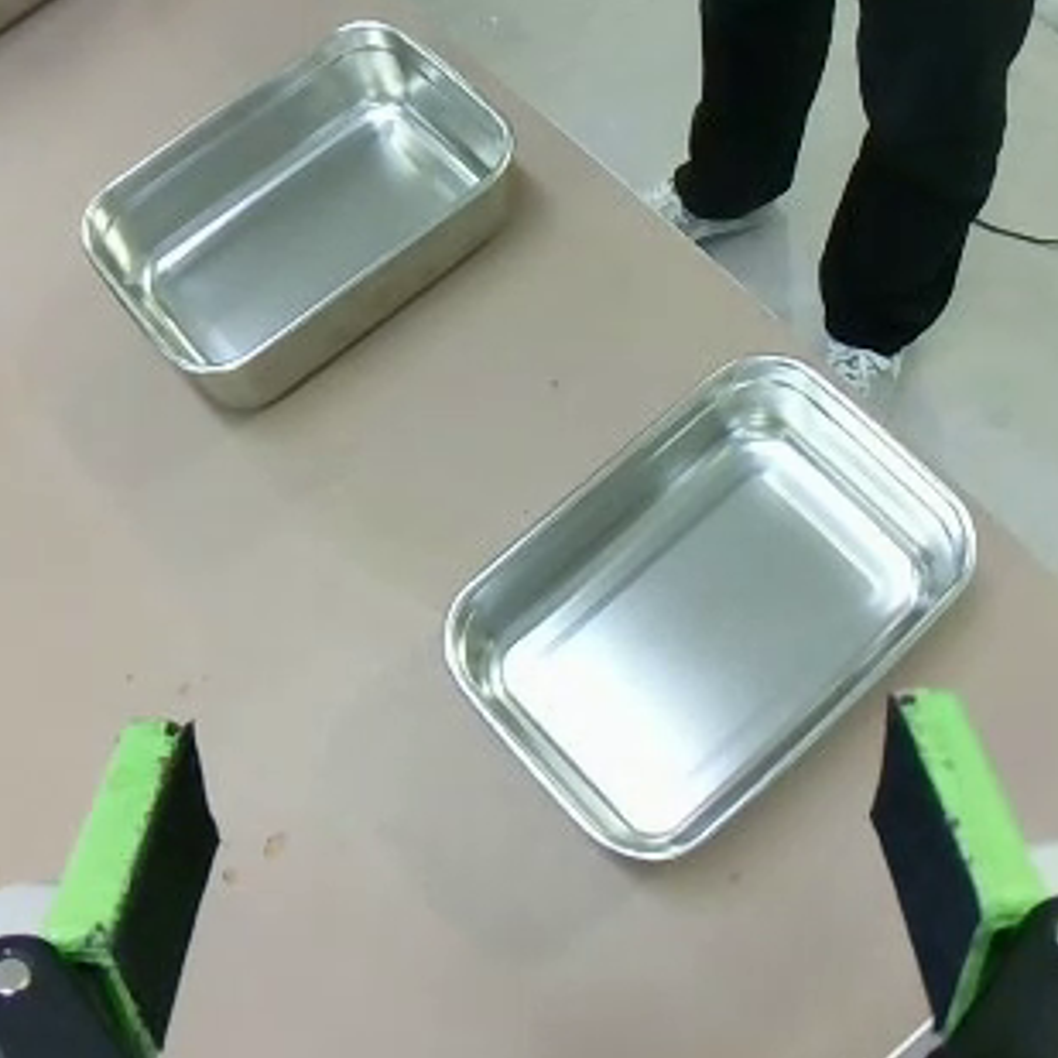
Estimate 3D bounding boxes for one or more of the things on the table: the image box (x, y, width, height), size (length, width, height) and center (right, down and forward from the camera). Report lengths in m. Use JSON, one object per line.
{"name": "silver metal tray", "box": [445, 356, 531, 503], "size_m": [0.183, 0.129, 0.051], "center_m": [0.071, 0.033, 0.479]}
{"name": "silver metal tray", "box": [82, 24, 432, 383], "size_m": [0.190, 0.138, 0.053], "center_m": [-0.101, -0.144, 0.559]}

